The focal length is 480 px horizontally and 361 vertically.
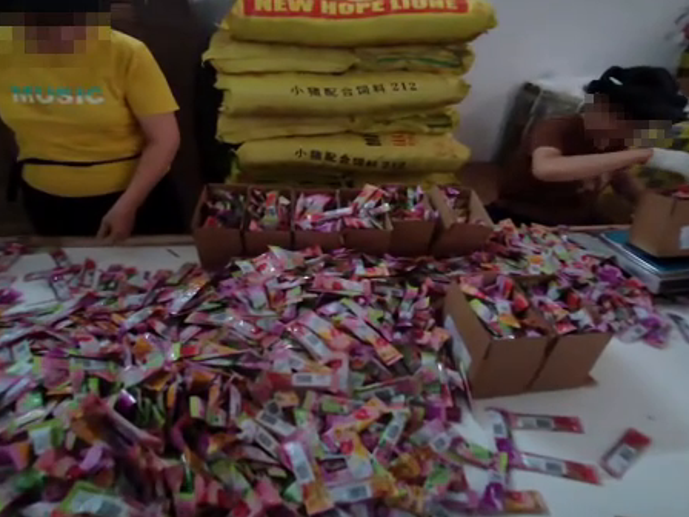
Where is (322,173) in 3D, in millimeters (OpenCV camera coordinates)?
(-91, -469, 1941)

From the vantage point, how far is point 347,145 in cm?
171.1

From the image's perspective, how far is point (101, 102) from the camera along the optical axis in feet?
3.10

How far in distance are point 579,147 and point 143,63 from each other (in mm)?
1155

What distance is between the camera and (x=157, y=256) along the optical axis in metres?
1.23

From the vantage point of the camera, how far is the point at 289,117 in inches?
65.17

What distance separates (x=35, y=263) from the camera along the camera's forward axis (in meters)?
1.17

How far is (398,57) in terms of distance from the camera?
1.59m

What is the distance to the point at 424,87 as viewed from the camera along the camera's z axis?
1607 mm

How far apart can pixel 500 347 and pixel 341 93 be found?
1.23 m

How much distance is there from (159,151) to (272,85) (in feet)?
2.21

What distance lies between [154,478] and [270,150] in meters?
1.44

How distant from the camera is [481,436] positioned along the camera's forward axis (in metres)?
0.83

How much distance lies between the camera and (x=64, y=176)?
3.526 ft

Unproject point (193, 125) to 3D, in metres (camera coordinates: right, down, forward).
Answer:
(-0.648, -0.755, 1.950)

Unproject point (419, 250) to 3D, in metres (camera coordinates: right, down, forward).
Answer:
(0.177, -0.032, 1.152)

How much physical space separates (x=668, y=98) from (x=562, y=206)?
20.37 inches
